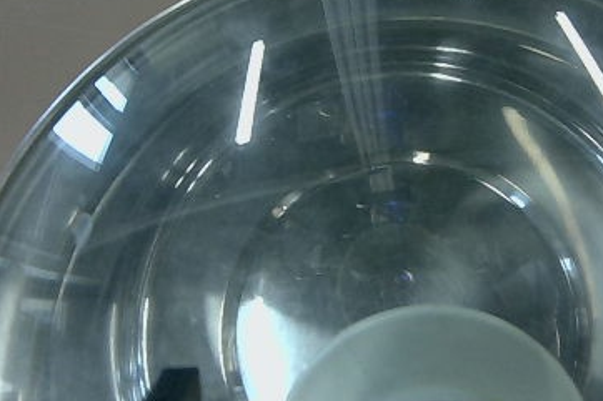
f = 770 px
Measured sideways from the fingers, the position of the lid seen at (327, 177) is 0.029 m left.
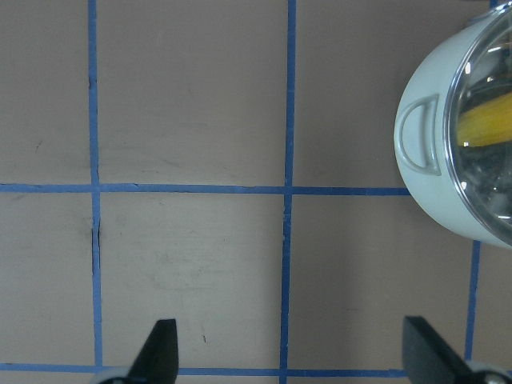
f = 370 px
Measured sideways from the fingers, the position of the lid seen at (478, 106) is 0.215 m right.
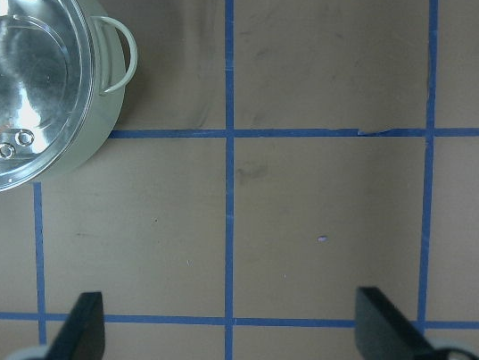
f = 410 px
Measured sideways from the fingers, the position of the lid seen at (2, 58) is 0.204 m left.
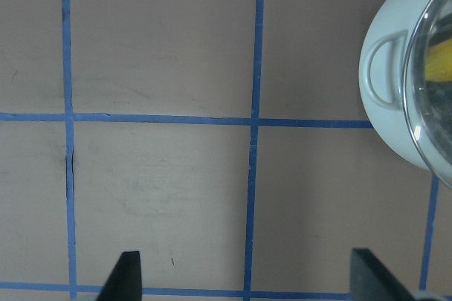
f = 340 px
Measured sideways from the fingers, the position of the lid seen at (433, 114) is 0.179 m right.
